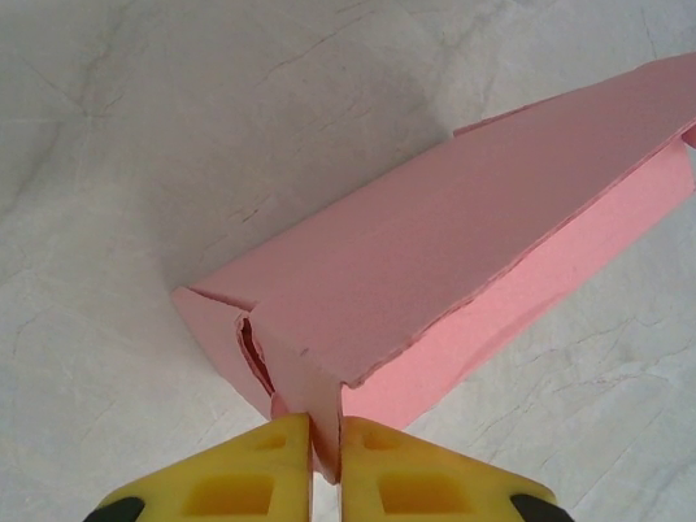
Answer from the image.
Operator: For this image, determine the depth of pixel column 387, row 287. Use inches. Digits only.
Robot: 3.8
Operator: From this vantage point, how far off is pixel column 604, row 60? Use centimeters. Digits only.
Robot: 31.8
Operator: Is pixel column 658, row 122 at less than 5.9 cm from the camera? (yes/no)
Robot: no
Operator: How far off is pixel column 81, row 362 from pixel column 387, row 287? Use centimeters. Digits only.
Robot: 13.4
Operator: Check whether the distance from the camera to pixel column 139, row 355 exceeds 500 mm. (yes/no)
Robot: no
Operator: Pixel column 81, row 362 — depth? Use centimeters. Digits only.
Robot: 17.7
